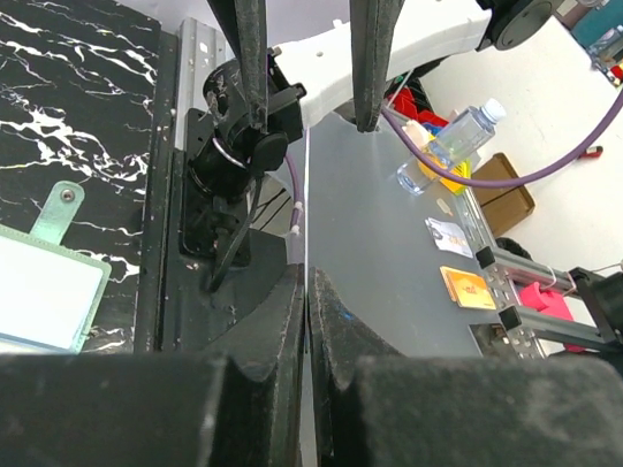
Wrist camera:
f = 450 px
Q: Measure how far the spot at pixel [230, 197] and the spot at pixel [52, 64] are from each other. Give it in cm. No need to be exact.
A: 22 centimetres
Q: closest to cam between the spot at pixel [560, 24] and the spot at pixel [35, 73]?
A: the spot at pixel [35, 73]
Q: The spot at pixel [380, 20] from the spot at pixel [484, 7], distance, in cm? No need to be exact.
A: 33 centimetres
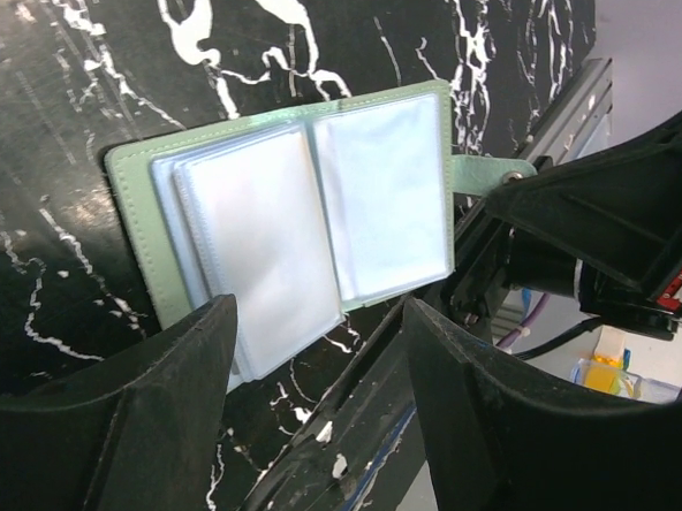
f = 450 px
Q: Measure how far the spot at pixel [301, 93] and the spot at pixel [498, 317] are from each other. Give it in cm. No need to be exact.
A: 30 centimetres
Q: closest to cam between the spot at pixel [311, 378] and the spot at pixel [331, 109]?
A: the spot at pixel [331, 109]
Q: The spot at pixel [331, 109] from the spot at pixel [37, 426], distance, in cm? No need to be exact.
A: 18 centimetres
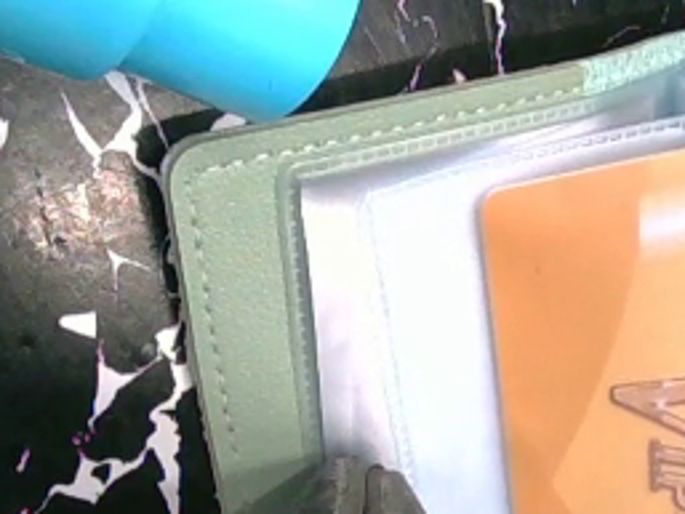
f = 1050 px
Q: Measure how far the spot at pixel [9, 331] and the spot at pixel [166, 163] are from each other. Give it in cm. No need to be exact.
A: 3 centimetres
Q: closest to cam between the spot at pixel [294, 14] and the spot at pixel [534, 187]?
A: the spot at pixel [294, 14]
Q: The spot at pixel [107, 398] from the spot at pixel [534, 187], distance, in cm? No need to be exact.
A: 6 centimetres
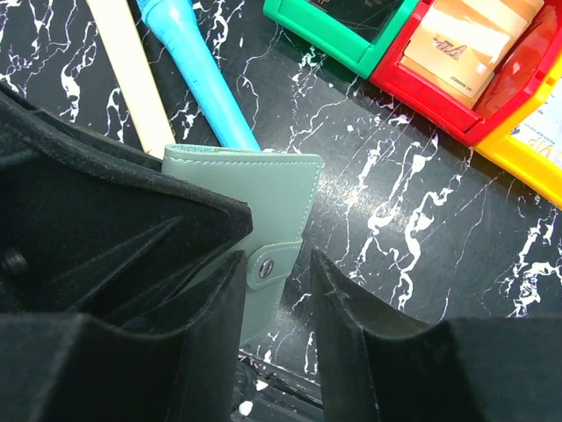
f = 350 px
Q: Measure how far the spot at pixel [524, 17] and the spot at pixel [474, 296] are from each other. Give it in cm. No need to be exact.
A: 29 centimetres
Q: closest to cam between the spot at pixel [129, 165] and the spot at pixel [370, 194]?
A: the spot at pixel [129, 165]
Q: The spot at pixel [225, 300] from the spot at pixel [531, 146], distance, in cm? No need to be exact.
A: 38 centimetres
